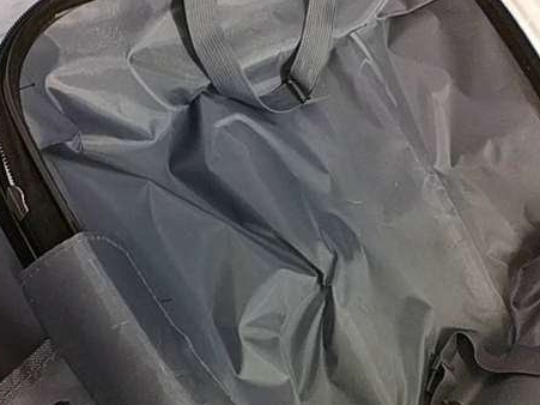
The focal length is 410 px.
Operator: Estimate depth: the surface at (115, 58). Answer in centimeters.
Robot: Around 22.8 centimeters
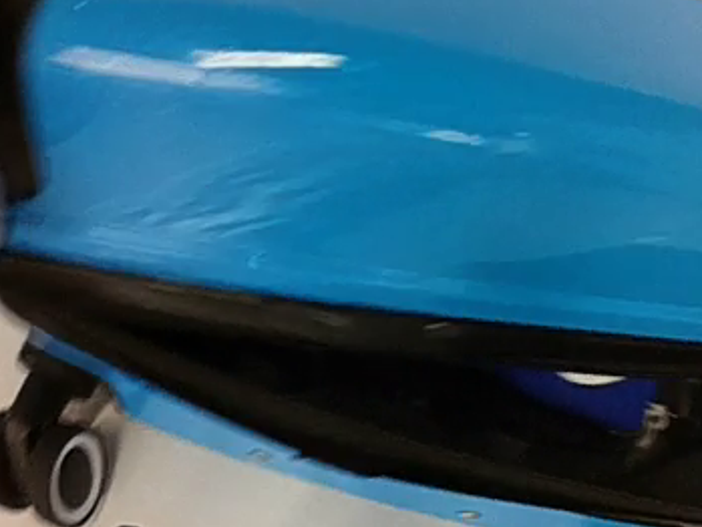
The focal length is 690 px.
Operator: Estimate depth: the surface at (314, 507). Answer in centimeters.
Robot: Around 34.5 centimeters
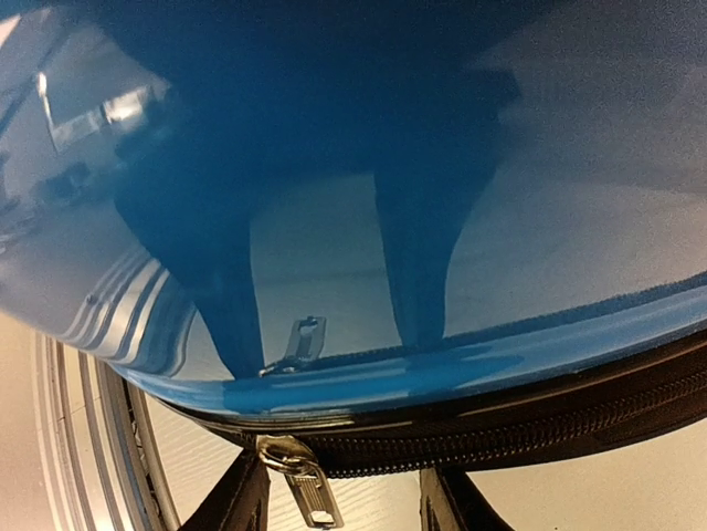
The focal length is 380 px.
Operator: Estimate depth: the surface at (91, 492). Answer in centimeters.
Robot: Around 19.6 centimeters
